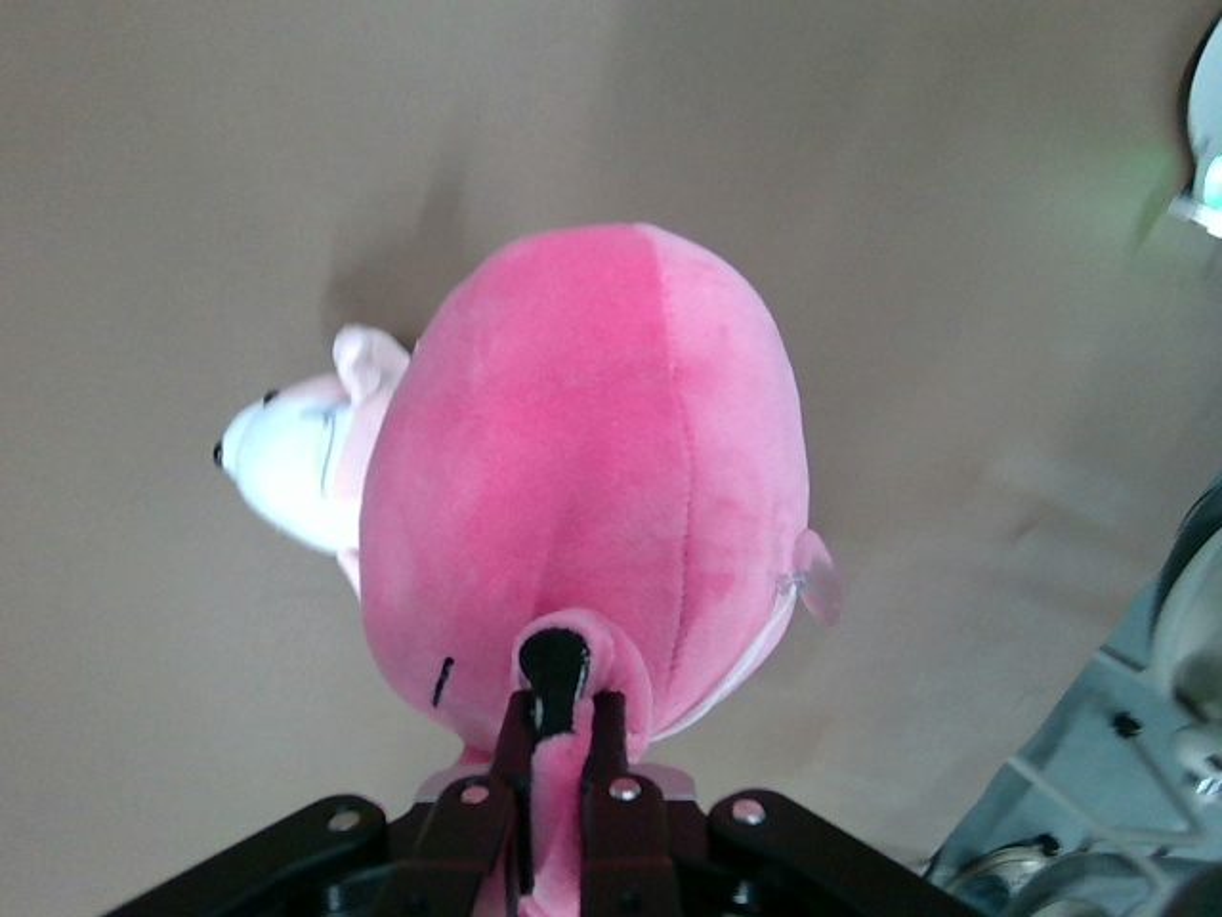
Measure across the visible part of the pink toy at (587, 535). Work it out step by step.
Actual size ≈ 13.0 cm
Edges: (383, 672), (797, 395)
Size in the image = √((797 − 383)² + (672 − 395)²) = 498 px
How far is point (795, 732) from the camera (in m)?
0.758
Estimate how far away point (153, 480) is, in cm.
56.2
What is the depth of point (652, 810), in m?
0.111
